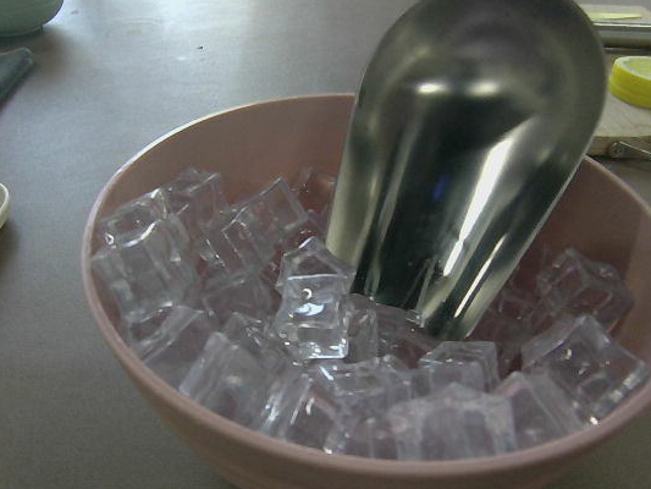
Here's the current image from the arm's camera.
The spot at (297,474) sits 13.1 cm from the camera.
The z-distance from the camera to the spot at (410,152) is 21.3 cm.
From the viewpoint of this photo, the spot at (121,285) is 18.6 cm away.
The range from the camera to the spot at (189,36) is 60.4 cm.
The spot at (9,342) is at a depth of 27.0 cm.
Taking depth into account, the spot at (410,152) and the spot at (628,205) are 8.5 cm apart.
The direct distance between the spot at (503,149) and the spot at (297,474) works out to 13.3 cm.
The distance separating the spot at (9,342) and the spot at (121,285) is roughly 12.6 cm.
